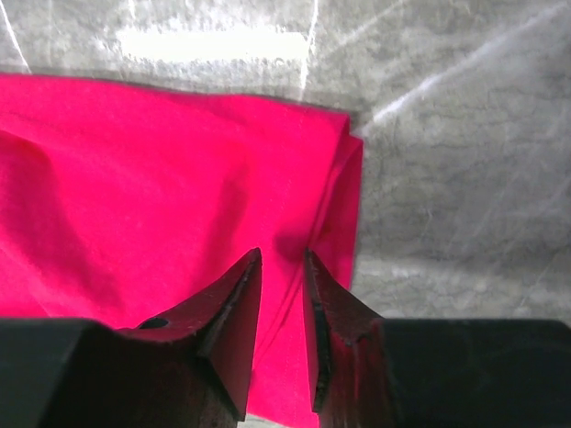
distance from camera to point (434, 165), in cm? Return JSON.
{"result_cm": 14.0}

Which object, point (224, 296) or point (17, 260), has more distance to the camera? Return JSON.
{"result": "point (17, 260)"}

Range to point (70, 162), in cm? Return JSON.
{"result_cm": 16.9}

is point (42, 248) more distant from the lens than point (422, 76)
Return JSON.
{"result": true}

